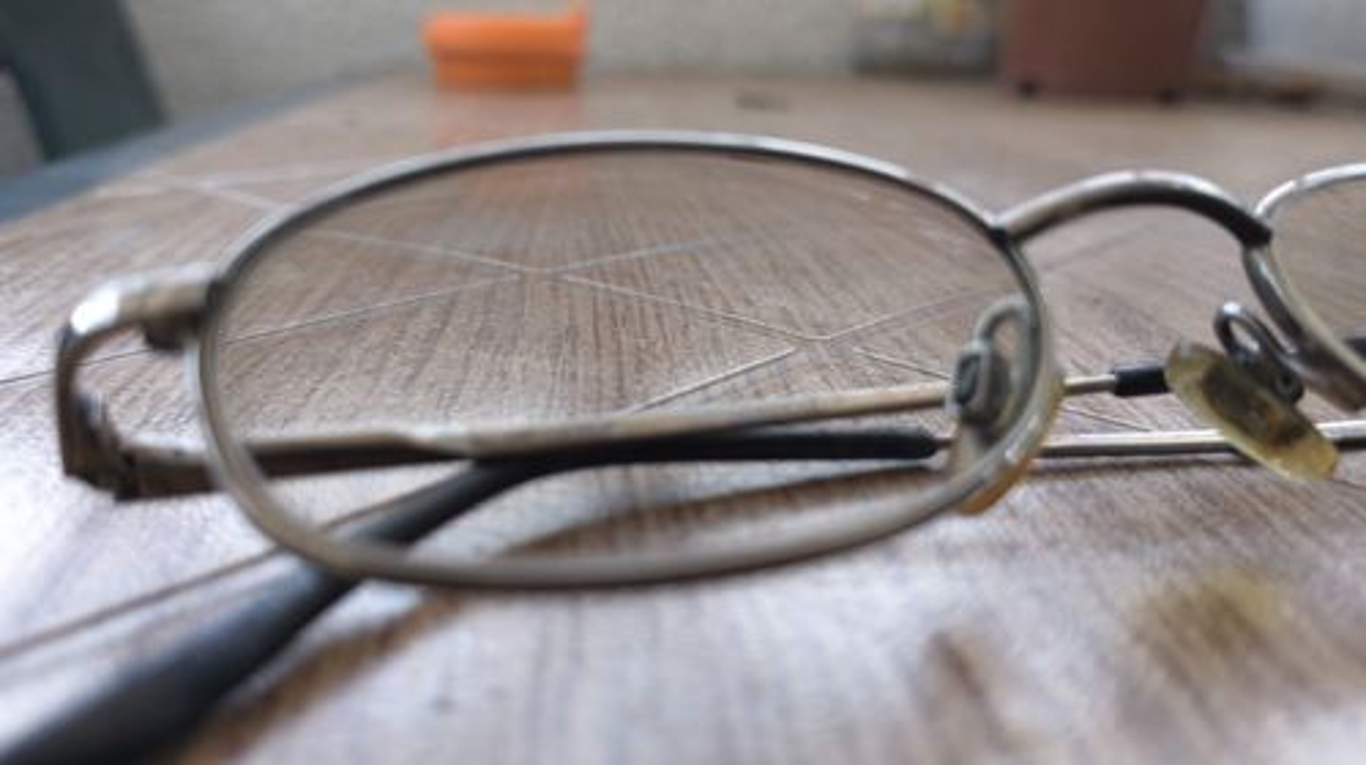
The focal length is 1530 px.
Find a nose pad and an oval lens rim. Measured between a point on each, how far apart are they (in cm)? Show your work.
Nose pad: at (990, 381), depth: about 9.0 cm
Oval lens rim: at (616, 566), depth: about 7.3 cm
Offset in the image plane: about 2.3 cm
Depth offset = 9.0 - 7.3 = 1.7 cm
Total distance = sqrt(offset in the image plane^2 + depth offset^2) = sqrt(2.3^2 + 1.7^2) = 2.9 cm
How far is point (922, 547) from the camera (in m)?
0.081
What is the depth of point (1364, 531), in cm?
8.5
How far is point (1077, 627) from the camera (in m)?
0.074
